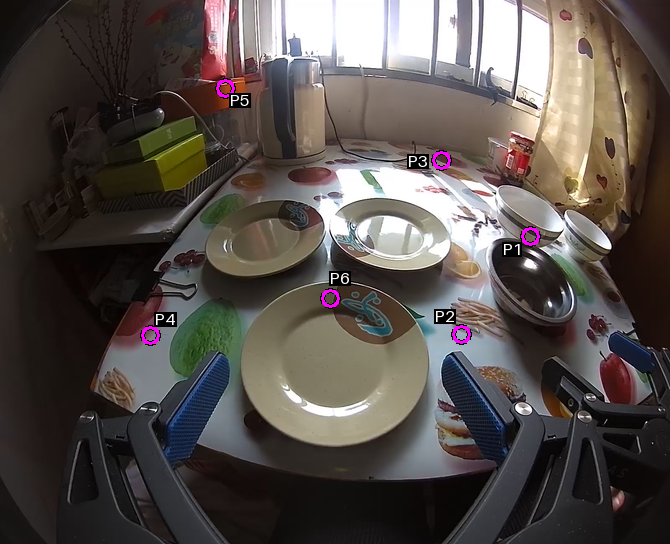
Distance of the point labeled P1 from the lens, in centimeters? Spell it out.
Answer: twenty-five centimetres
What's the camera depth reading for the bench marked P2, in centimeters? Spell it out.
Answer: twenty-two centimetres
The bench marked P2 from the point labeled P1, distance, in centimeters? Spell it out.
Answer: seventeen centimetres
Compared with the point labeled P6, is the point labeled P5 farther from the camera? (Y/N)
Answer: Y
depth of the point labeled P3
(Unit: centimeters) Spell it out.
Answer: fifty-seven centimetres
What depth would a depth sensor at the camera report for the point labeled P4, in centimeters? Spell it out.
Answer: twenty-two centimetres
